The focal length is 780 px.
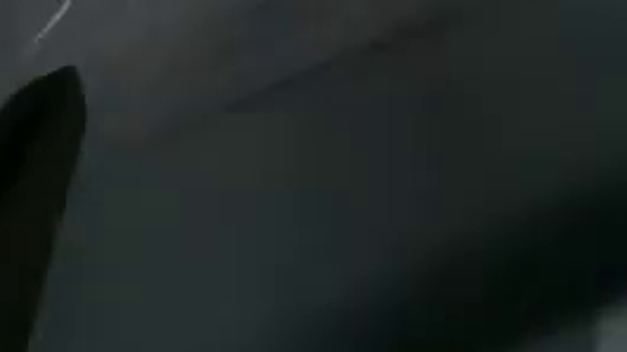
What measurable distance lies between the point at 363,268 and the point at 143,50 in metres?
0.144

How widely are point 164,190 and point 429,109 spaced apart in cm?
13.3

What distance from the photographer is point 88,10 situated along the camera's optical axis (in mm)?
341

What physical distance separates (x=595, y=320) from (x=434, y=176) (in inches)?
3.55

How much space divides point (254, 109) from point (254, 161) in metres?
0.030

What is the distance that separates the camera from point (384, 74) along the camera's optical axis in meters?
0.378

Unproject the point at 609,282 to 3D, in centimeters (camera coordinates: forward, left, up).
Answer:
(30.2, -11.4, -4.1)

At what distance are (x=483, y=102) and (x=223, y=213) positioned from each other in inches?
5.15

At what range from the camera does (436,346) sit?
1.016 feet

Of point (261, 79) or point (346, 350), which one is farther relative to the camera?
point (261, 79)

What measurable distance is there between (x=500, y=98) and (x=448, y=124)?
27 mm

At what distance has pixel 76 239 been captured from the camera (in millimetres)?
380

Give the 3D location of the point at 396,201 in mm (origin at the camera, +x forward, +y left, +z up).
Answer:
(344, -36, -11)

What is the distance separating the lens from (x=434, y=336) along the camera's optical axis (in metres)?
0.312

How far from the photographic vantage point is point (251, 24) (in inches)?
14.50

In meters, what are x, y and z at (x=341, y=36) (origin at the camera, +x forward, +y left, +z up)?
(0.387, -0.013, 0.070)

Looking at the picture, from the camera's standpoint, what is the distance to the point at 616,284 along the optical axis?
301mm

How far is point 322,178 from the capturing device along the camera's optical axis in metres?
0.360

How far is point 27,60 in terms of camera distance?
0.352m
